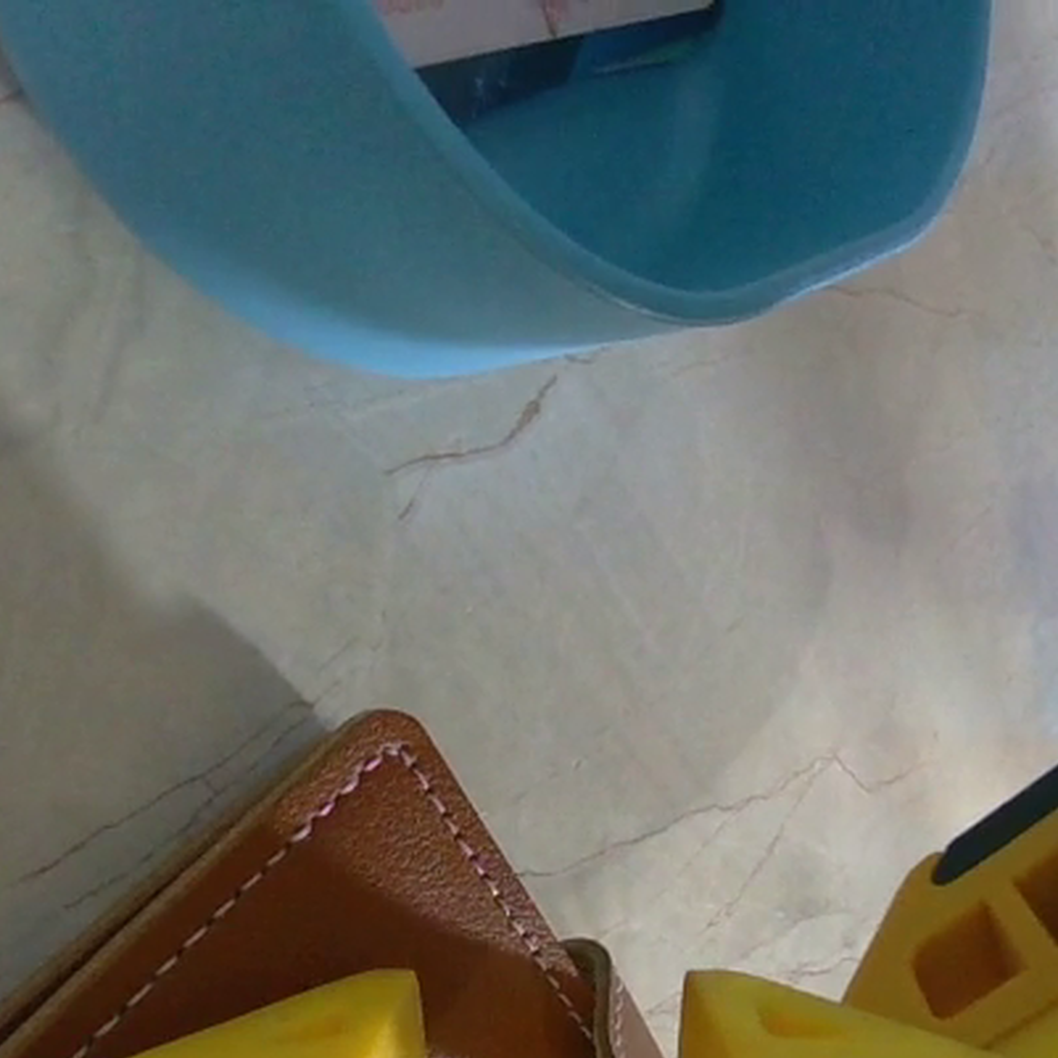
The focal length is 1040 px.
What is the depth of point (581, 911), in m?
0.136
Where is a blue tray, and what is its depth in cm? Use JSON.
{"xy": [505, 238], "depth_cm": 6.5}
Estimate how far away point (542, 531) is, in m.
0.130
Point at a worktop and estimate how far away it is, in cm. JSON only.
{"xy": [30, 529], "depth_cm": 8.7}
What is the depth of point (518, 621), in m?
0.127
